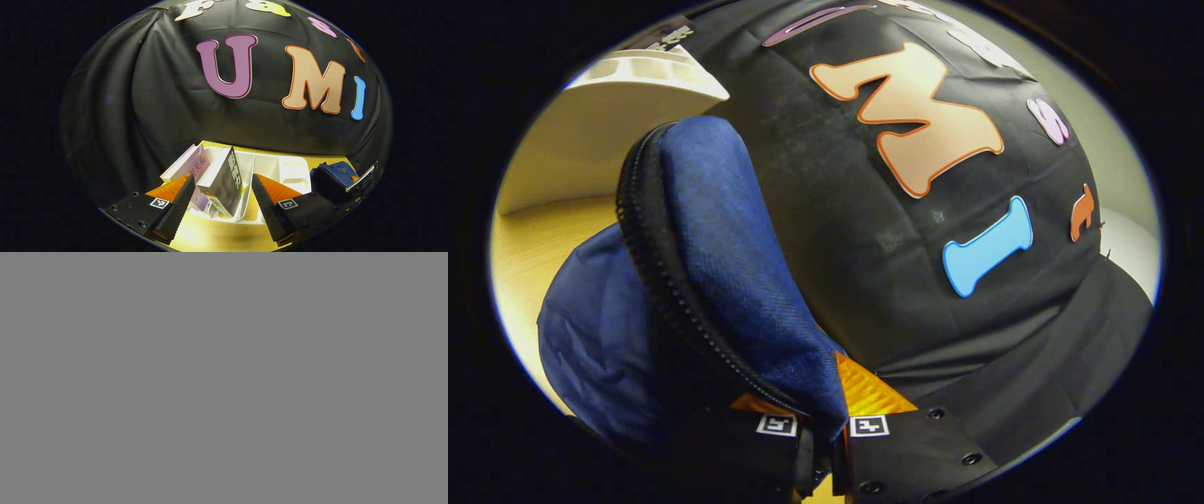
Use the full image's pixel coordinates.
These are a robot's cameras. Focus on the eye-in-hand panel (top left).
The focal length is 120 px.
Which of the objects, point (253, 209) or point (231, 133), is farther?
point (231, 133)

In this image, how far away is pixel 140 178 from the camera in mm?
500

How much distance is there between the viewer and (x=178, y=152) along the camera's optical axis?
65.6 centimetres

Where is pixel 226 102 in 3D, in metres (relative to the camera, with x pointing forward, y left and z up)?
(0.493, -0.012, 0.118)

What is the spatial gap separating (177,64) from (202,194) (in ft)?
1.904

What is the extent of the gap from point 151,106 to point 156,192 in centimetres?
52.3

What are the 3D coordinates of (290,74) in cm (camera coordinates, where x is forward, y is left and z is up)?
(32.8, -24.5, 22.4)

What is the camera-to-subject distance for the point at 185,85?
481mm

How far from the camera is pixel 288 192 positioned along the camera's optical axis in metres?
0.081

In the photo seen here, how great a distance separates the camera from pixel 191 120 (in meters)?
0.596

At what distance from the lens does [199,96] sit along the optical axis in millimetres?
510

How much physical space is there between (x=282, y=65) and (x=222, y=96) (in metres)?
0.289

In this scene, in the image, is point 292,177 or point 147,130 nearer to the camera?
point 292,177

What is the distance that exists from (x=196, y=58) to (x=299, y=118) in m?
0.547

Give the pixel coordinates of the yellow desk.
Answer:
(210, 235)

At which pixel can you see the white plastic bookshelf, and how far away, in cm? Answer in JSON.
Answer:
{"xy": [291, 171], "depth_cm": 26.1}

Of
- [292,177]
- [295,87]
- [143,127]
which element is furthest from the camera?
[143,127]

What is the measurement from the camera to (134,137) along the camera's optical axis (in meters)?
0.476

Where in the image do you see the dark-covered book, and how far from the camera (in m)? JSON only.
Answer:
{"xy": [226, 182], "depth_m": 0.231}

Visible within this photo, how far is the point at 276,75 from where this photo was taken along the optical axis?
0.352 m
